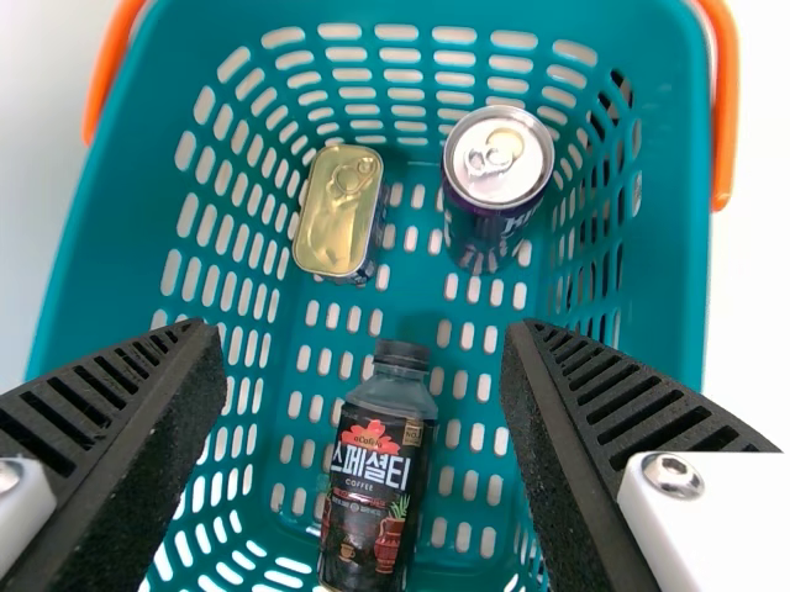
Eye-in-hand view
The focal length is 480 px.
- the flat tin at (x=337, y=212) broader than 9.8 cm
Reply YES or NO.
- NO.
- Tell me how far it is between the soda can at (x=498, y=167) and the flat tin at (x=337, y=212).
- About 15.2 cm.
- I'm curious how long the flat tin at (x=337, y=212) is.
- About 10.5 cm.
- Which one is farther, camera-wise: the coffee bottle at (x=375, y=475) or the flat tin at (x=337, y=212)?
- The flat tin.
